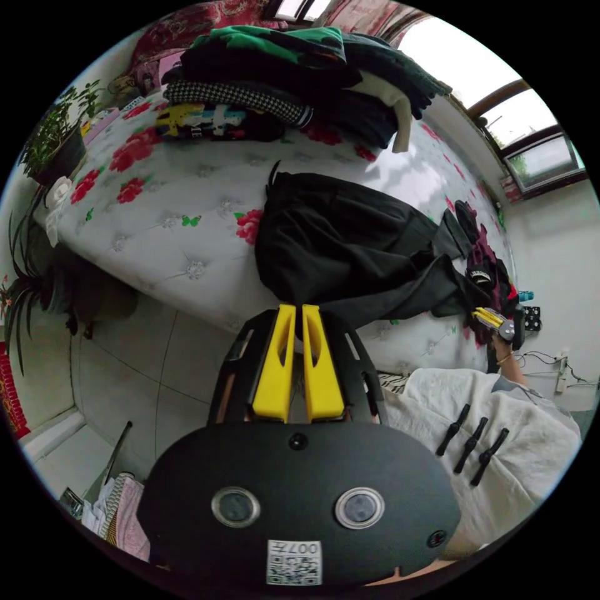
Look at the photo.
Do you think pixel <183, 361> or pixel <152, 259> is closer to the camera? Answer in JSON.
Answer:
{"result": "pixel <152, 259>"}
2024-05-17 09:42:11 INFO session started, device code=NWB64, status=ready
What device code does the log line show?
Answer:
The device code in the log line is NWB64.
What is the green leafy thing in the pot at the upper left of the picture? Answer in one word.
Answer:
Plant
Report the depth value at pixel <422, 212>. Report lengths in cm. Answer in JSON.
Answer:
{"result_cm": 53.6}
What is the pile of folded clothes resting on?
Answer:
The pile of folded clothes is on the bed.
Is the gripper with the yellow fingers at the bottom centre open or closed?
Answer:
Nearly closed
What depth would a depth sensor at the camera report for the quilted white mattress at <163, 213> in cm? Answer in JSON.
Answer:
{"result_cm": 29.9}
